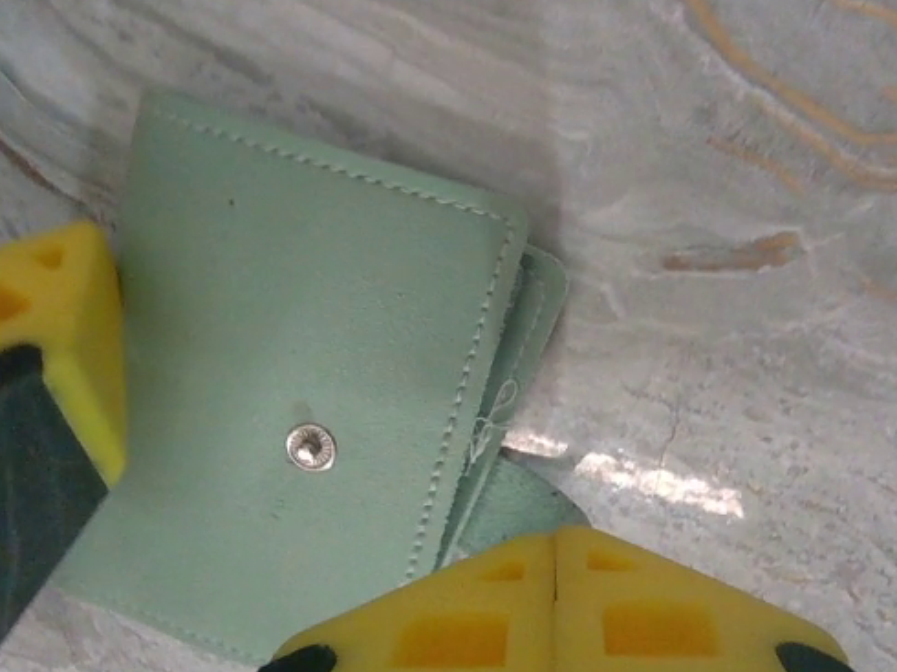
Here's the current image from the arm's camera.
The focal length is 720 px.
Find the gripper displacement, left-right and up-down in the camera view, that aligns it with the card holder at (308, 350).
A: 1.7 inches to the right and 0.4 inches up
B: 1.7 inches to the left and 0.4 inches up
B
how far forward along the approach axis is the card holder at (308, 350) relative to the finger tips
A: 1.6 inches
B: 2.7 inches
A
